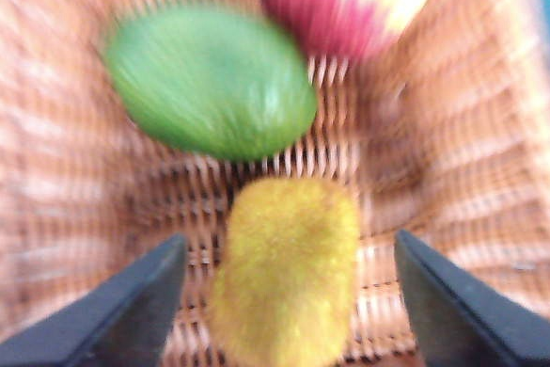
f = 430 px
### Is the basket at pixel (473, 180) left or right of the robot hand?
Right.

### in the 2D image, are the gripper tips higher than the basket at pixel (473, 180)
No.

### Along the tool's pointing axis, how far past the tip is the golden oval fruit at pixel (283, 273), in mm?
About 11 millimeters.

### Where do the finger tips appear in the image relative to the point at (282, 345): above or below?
Above.

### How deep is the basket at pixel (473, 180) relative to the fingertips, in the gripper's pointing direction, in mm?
About 51 millimeters.

